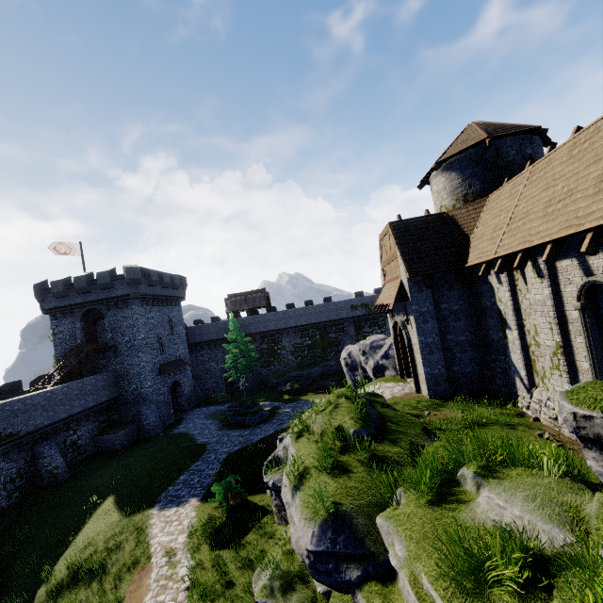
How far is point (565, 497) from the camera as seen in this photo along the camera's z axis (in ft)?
15.8

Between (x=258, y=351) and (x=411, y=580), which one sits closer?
(x=411, y=580)

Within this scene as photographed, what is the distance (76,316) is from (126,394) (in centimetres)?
982

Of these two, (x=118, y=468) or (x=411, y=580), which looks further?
(x=118, y=468)

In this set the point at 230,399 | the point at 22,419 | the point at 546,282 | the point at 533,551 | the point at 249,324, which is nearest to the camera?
the point at 533,551

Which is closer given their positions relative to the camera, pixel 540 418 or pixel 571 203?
pixel 571 203

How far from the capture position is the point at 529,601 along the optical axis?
3996 mm

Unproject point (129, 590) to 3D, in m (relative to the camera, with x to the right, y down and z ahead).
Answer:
(-6.89, 11.58, 12.09)

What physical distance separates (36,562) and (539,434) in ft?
76.8

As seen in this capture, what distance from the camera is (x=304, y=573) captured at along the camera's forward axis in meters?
9.72

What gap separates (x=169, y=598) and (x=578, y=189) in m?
18.3

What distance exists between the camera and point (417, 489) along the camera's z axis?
21.9 ft

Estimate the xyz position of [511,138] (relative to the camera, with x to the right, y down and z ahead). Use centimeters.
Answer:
(1011, -789, 1455)

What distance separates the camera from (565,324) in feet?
30.1

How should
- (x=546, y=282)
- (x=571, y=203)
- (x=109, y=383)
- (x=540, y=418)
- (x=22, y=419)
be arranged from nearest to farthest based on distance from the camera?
(x=571, y=203) → (x=546, y=282) → (x=540, y=418) → (x=22, y=419) → (x=109, y=383)

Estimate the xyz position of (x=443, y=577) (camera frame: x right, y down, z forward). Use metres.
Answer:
(2.20, 4.28, 4.68)

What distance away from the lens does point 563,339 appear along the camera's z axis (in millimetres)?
9211

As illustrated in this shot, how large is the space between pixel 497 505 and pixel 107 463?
28782 millimetres

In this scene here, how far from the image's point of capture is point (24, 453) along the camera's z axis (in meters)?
21.5

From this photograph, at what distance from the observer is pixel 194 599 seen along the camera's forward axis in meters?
10.3

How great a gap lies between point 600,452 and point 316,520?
219 inches

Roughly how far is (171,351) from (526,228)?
118ft

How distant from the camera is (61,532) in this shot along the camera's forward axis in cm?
1677
